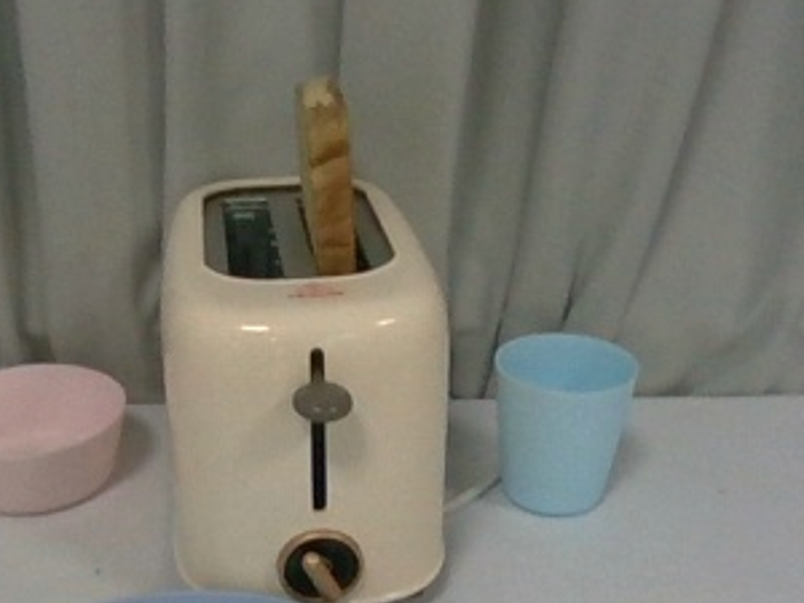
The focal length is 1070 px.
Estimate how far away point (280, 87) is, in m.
0.597
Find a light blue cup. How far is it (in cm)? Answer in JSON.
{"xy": [569, 406], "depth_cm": 55.5}
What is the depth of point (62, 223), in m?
0.634
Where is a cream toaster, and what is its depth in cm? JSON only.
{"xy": [306, 379], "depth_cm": 44.6}
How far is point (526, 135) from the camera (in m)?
0.611
